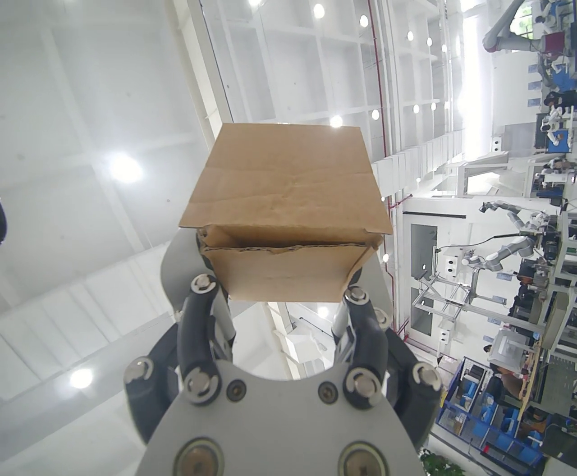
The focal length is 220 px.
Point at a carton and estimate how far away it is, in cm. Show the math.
Pixel: (284, 212)
Endpoints: (184, 210), (387, 215)
Apparent size = √((387 − 184)² + (215 − 210)²) = 203 px
Actual size ≈ 8.3 cm
Distance from the camera = focal length × actual size ÷ apparent size = 220 × 8.3 ÷ 203 = 9.0 cm
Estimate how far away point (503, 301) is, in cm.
383.4
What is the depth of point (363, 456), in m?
0.048
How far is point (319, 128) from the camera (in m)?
0.113
